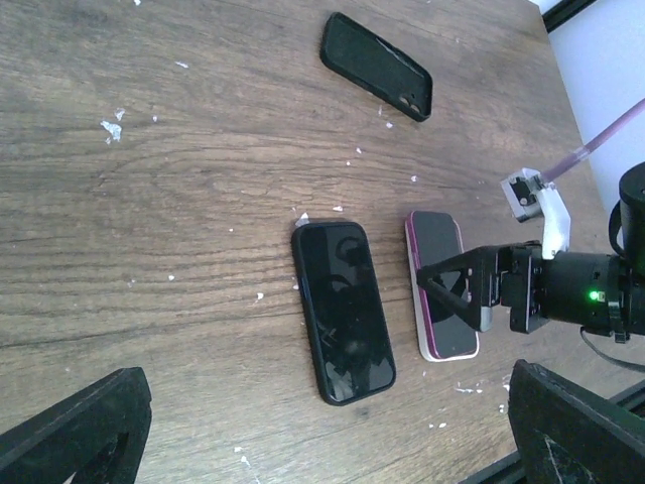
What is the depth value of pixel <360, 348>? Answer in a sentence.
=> Along the camera's viewing axis, pixel <360, 348> is 336mm out.
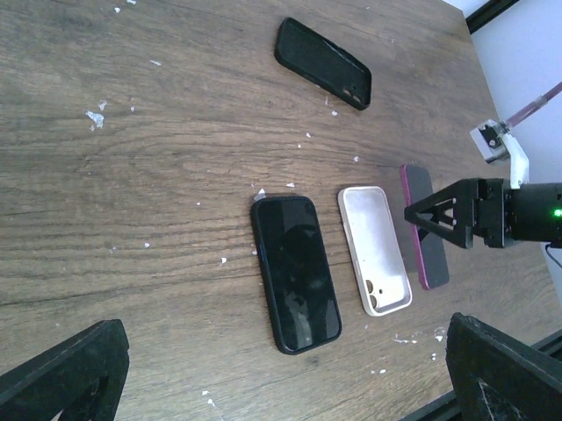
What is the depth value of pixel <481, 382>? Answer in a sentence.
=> Along the camera's viewing axis, pixel <481, 382> is 79mm out.
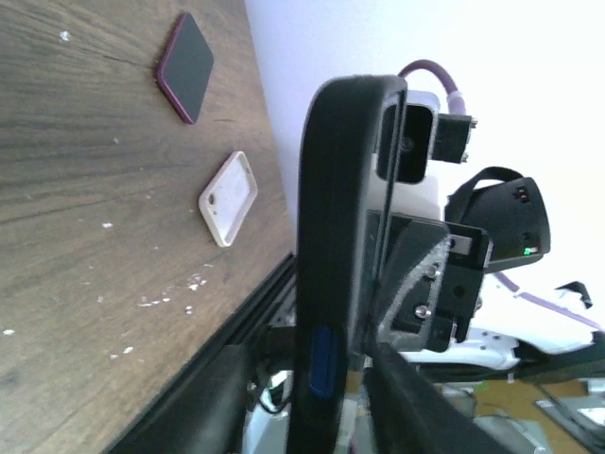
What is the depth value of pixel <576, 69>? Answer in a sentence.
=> Along the camera's viewing axis, pixel <576, 69> is 632mm out.
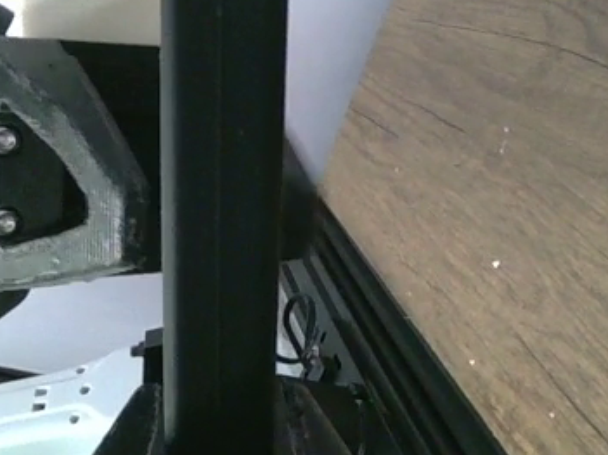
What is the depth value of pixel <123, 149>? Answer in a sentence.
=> Along the camera's viewing axis, pixel <123, 149> is 132mm out.
